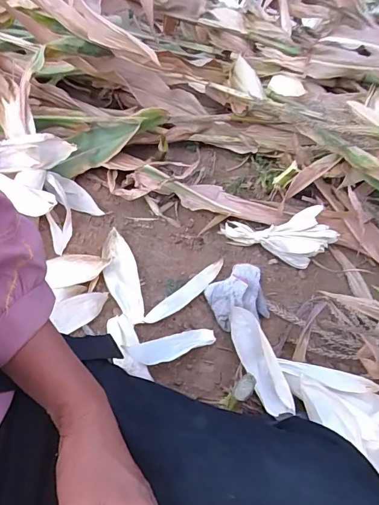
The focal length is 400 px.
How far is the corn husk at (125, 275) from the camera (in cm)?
91.0
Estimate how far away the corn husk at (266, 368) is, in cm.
79.2
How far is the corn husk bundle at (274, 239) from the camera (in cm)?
95.2
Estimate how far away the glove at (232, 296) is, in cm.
88.7
